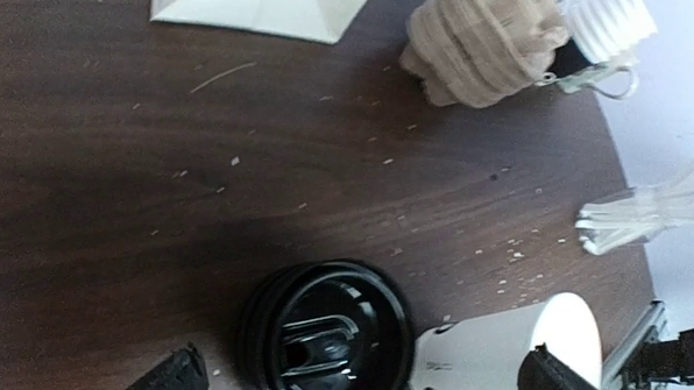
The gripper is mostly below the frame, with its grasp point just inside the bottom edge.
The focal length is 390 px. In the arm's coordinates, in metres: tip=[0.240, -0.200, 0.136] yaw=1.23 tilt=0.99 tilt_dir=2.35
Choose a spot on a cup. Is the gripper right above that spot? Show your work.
Cup: pixel (500, 362)
Where the gripper would land: (266, 358)
Offset right in the image ~ 0.116 m
Offset up in the image ~ -0.006 m
Image right, in the arm's axes = (cos(yaw), sin(yaw)) = (cos(1.23), sin(1.23)) = (0.334, 0.942)
Image up, in the arm's axes = (-sin(yaw), cos(yaw)) = (-0.942, 0.334)
Move = offset right * image right + offset up * image up = 0.116 * (0.334, 0.942) + (-0.006) * (-0.942, 0.334) = (0.044, 0.107) m
Target = tip + move = (0.240, -0.200) + (0.044, 0.107) = (0.284, -0.093) m
Distance to move = sqrt(0.044**2 + 0.107**2) = 0.116 m
Lined up (within 0.02 m)? 0.116 >= 0.02, so no
